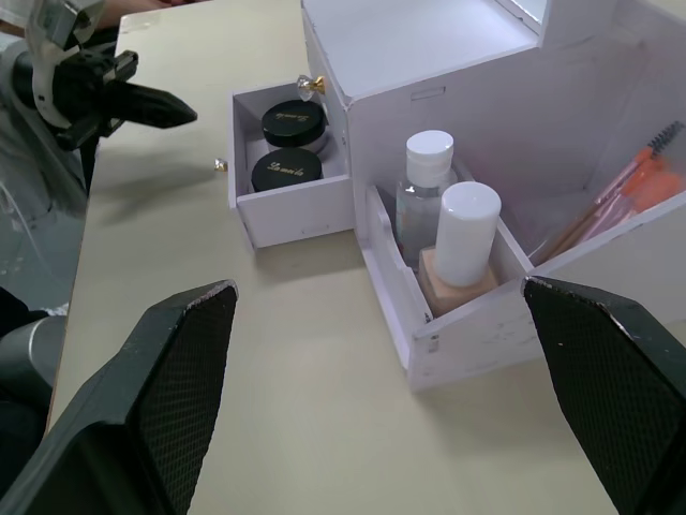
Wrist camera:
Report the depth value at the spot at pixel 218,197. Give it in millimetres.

378 millimetres

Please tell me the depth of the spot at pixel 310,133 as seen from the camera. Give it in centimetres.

36.1 centimetres

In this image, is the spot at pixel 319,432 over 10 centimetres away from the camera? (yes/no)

Yes

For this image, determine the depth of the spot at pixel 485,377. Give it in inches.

10.1 inches

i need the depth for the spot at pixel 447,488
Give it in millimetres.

219 millimetres

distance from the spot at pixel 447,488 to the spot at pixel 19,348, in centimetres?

39.1 centimetres

